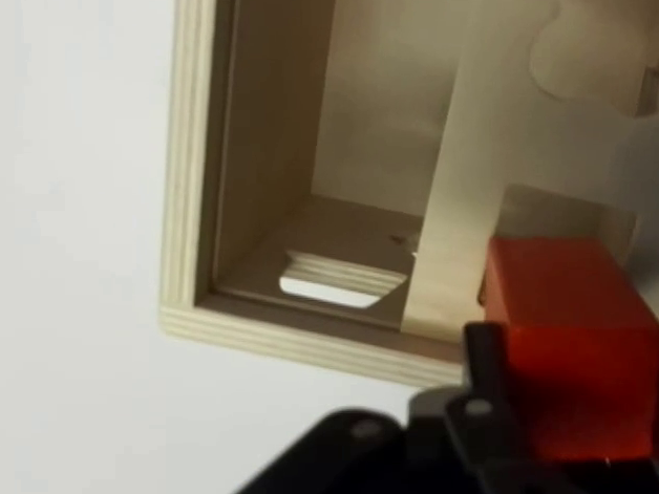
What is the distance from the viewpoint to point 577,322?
145 millimetres

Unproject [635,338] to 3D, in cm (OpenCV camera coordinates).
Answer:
(5.9, 1.7, 14.2)

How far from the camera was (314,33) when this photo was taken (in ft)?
0.953

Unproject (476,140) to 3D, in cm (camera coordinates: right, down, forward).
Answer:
(3.8, -2.7, 19.6)

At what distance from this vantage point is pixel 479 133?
0.195 m

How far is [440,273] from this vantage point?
0.690 ft

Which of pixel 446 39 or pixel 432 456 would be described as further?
pixel 446 39

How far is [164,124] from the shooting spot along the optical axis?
0.345 metres

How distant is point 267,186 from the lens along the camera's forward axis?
0.266 m

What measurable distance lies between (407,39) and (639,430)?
204 mm

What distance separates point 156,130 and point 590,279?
0.757 feet

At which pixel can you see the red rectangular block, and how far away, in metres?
(580,370), 0.144 metres

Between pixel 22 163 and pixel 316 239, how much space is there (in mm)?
161

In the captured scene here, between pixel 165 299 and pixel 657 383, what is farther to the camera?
pixel 165 299

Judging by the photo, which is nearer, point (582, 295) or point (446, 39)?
point (582, 295)

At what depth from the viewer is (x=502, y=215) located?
0.656 ft

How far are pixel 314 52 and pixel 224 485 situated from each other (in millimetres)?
225

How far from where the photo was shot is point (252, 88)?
23.4cm
